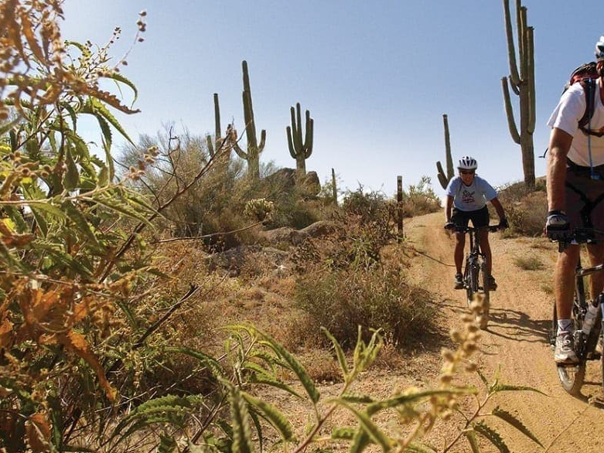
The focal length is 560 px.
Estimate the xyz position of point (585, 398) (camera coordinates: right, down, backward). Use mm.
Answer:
(2078, 1265, -3976)

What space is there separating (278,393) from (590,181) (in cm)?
290

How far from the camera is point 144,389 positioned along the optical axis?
11.3ft

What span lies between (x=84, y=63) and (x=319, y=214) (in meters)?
19.3

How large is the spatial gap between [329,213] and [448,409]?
712 inches

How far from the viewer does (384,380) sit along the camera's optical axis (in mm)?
4694

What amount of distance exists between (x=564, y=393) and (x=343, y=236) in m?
6.92

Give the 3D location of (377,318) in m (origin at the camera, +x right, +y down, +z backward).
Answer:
(0.82, 0.99, -5.94)

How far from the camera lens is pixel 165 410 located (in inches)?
50.2

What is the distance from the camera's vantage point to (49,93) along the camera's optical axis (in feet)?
2.84

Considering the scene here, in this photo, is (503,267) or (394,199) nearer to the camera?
(503,267)

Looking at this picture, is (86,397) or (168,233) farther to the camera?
(168,233)

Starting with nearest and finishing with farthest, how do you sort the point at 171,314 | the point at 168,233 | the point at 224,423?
1. the point at 224,423
2. the point at 171,314
3. the point at 168,233

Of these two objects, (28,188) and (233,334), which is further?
(233,334)

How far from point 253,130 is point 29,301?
20.1 metres

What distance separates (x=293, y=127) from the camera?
27.3m

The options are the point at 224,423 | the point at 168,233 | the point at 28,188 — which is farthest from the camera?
the point at 168,233

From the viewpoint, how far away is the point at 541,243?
12723 mm

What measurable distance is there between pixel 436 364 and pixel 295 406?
1.68 m

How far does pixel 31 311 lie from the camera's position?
38.1 inches

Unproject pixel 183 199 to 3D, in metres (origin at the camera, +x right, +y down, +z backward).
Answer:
(-2.60, -0.61, -12.47)

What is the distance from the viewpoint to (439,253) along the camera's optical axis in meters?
13.3

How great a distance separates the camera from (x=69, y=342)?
39.3 inches
